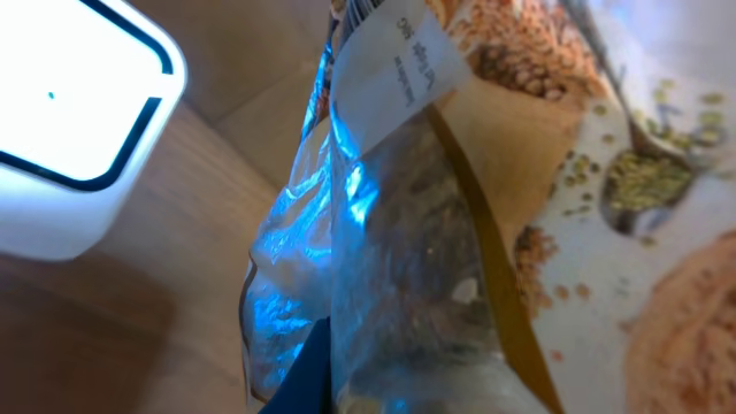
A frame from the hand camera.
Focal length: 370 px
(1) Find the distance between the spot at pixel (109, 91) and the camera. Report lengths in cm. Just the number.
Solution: 17.6
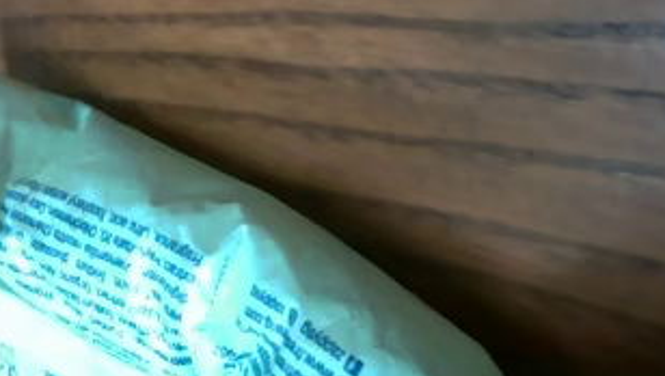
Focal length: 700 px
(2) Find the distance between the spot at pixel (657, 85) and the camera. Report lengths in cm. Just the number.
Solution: 6.8
